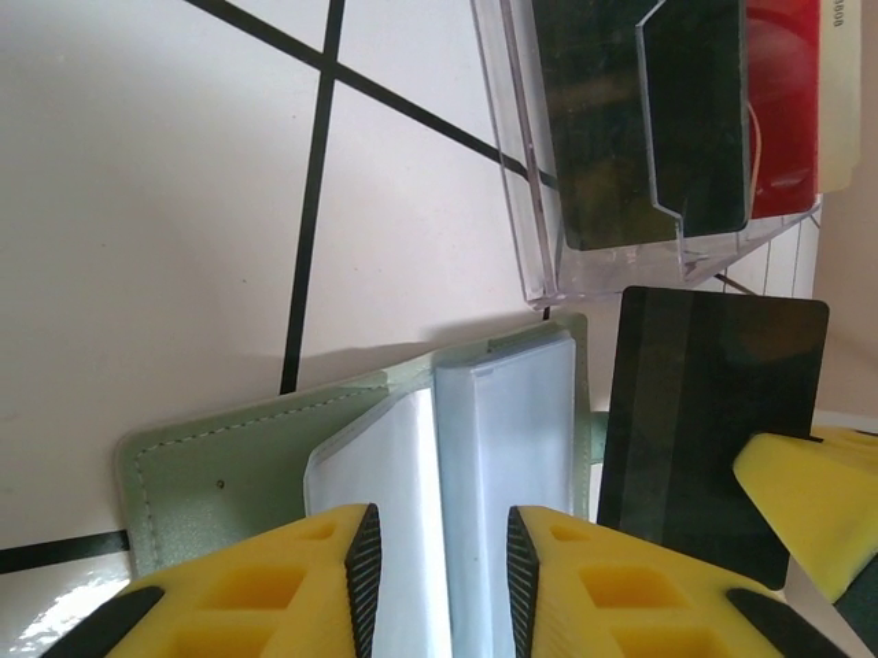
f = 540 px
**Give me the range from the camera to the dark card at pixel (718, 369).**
The depth is 15.8 centimetres.

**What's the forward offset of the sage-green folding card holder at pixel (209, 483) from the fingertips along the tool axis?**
1.2 centimetres.

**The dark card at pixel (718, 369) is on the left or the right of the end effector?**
The dark card at pixel (718, 369)? right.

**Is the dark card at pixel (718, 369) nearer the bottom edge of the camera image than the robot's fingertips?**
No.

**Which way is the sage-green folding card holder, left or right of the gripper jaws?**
Left, as far as I can tell.

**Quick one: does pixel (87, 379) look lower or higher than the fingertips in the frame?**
Pixel (87, 379) is higher in the frame.

